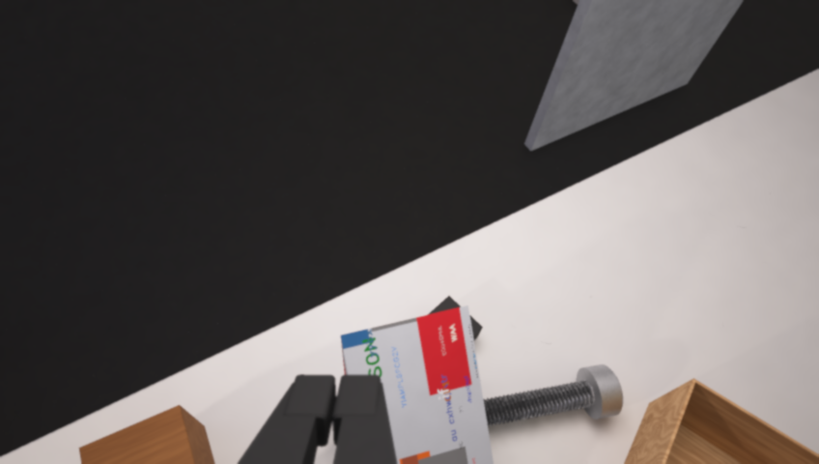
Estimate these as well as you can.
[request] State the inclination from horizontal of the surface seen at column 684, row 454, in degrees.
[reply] 0
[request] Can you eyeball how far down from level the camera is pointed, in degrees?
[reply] 57
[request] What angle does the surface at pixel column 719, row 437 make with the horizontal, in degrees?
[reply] 90
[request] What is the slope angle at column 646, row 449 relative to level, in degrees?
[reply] 90
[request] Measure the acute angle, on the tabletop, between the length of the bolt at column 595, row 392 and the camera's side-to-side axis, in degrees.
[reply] 11
